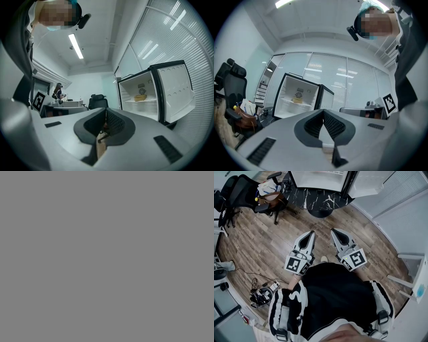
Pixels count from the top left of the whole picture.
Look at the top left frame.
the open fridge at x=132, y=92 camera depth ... 2.2 feet.
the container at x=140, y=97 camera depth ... 1.4 feet.
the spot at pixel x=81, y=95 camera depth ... 8.5 feet.
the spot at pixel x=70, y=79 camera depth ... 9.1 feet.
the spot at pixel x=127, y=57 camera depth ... 4.8 feet.
